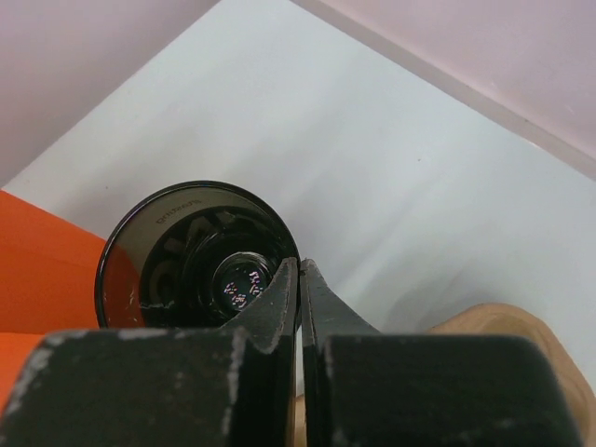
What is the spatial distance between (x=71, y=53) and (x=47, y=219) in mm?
264

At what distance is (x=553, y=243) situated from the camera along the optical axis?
31.7 cm

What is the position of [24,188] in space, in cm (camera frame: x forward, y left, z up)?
(39.3, 30.3, 4.1)

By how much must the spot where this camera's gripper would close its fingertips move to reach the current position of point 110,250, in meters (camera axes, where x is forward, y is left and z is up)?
(0.005, 0.081, 0.007)

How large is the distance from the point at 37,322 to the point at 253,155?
0.244 m

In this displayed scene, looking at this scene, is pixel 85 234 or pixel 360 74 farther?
pixel 360 74

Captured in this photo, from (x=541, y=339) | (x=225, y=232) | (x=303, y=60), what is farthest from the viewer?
(x=303, y=60)

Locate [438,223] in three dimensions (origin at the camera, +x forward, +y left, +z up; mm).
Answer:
(333, -125, 2)

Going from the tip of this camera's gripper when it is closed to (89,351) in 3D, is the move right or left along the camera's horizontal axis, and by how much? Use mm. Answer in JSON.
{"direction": "left", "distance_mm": 19}

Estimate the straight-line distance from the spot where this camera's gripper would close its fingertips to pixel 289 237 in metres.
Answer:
0.013

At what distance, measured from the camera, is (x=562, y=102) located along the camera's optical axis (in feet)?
1.074

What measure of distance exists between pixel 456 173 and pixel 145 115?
13.36 inches

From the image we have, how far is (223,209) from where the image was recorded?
0.189 meters

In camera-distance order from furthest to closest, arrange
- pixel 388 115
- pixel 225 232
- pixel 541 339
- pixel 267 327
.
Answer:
pixel 388 115, pixel 541 339, pixel 225 232, pixel 267 327

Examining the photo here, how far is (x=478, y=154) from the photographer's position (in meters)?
0.352

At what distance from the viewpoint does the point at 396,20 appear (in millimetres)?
390

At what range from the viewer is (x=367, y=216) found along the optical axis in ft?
1.124

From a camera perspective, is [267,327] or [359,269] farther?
[359,269]

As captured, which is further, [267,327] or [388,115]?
[388,115]

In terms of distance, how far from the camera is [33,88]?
0.405 meters

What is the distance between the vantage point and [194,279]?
7.95 inches

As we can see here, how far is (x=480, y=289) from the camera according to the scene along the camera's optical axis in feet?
1.018

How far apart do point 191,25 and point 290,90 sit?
8.13 inches

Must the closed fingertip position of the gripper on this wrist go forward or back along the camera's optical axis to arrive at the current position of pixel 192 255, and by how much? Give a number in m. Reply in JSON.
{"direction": "forward", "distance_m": 0.051}

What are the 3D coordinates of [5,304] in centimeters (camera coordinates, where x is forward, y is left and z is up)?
(17.2, 14.2, -3.7)

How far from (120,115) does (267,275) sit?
310 mm

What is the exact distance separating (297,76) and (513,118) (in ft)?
0.756
